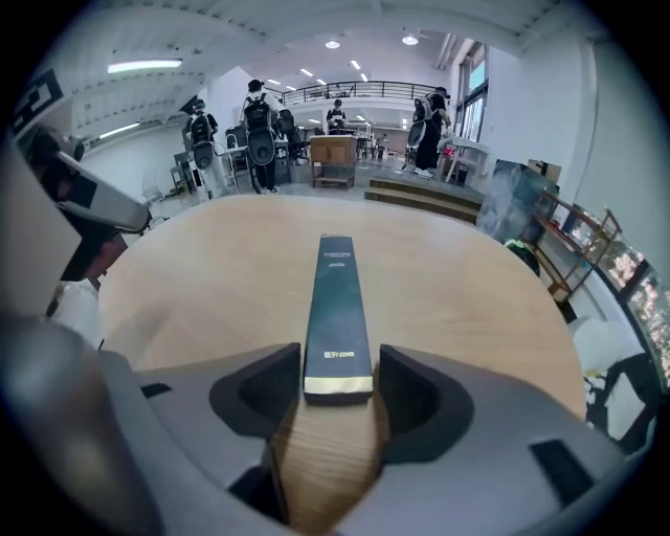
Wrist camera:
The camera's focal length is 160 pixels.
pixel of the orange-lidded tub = Not in this picture.
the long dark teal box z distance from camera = 107 mm.
